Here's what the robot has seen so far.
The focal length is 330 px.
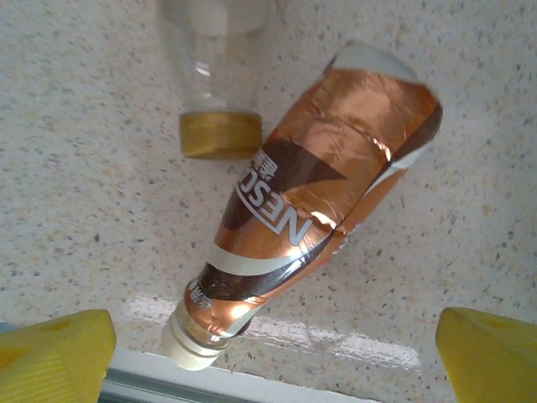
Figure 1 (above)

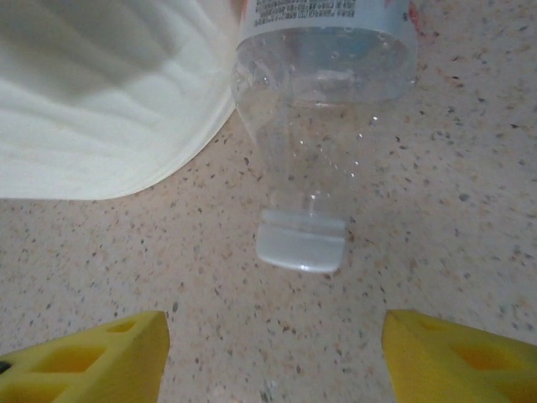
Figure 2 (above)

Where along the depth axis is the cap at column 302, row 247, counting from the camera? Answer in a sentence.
I'd say 11.0cm.
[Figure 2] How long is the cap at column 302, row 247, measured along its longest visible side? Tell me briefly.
3.1cm.
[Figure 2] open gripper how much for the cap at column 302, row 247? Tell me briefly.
Approximately 1.9cm.
